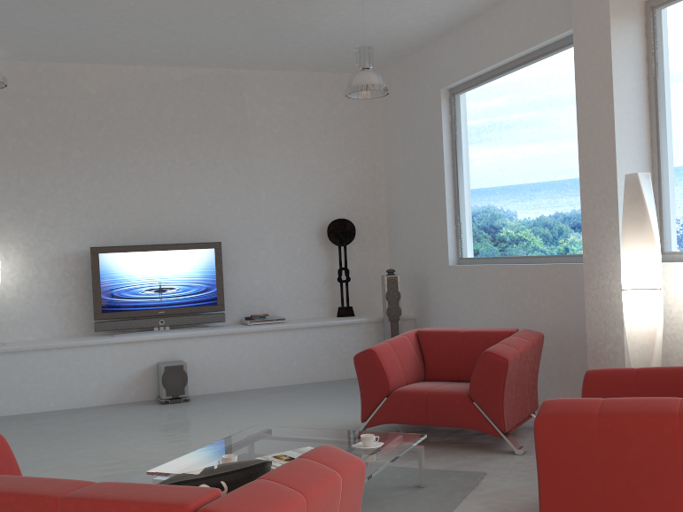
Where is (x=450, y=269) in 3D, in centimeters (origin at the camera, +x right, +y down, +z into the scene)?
(111, 14, 803)

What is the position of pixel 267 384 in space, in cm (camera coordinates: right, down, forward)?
(-78, 135, 828)

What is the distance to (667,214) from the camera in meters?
5.39

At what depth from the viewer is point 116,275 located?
811 centimetres

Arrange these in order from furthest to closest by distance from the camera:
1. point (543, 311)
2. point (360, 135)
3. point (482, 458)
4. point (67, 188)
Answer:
point (360, 135), point (67, 188), point (543, 311), point (482, 458)

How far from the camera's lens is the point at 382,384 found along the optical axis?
5.55m

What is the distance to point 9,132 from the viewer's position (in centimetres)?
799

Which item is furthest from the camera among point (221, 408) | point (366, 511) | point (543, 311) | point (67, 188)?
point (67, 188)

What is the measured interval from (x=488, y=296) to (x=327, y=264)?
2.40 metres

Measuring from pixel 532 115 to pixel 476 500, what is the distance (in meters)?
3.73

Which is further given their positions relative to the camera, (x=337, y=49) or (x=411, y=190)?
(x=411, y=190)

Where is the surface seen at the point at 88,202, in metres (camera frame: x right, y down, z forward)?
(-2.66, -0.56, 8.25)

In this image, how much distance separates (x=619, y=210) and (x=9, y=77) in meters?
6.09

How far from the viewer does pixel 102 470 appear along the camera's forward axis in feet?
17.1

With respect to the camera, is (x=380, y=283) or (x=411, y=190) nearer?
(x=411, y=190)

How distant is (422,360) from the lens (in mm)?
6098

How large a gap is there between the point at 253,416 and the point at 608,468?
13.2ft

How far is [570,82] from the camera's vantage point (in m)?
6.30

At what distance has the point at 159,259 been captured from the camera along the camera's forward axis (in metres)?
8.26

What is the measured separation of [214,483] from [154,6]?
5138mm

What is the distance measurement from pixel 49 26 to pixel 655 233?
17.4 ft

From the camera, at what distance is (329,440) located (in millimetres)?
4509

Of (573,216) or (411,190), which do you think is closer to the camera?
(573,216)
